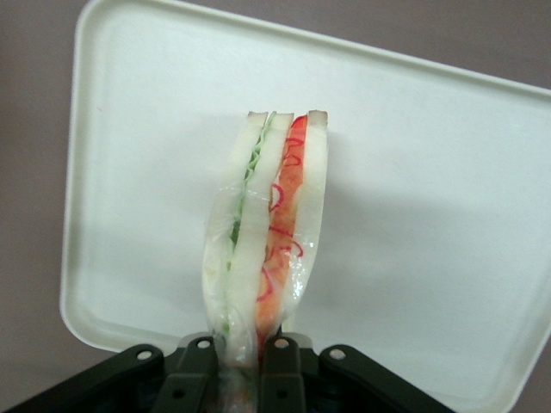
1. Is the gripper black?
Yes, the gripper is black.
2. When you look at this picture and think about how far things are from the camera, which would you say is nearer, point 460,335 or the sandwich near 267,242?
The sandwich near 267,242
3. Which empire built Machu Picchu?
The Inca Empire built Machu Picchu.
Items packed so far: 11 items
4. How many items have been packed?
So far, 11 items have been packed.
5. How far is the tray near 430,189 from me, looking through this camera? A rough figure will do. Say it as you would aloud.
Twenty-four centimetres
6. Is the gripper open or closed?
Closed on the wrapper.
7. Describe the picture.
A black gripper holds a clear-wrapped sandwich with green and orange-red fillings above a white tray on a grayish-brown surface.
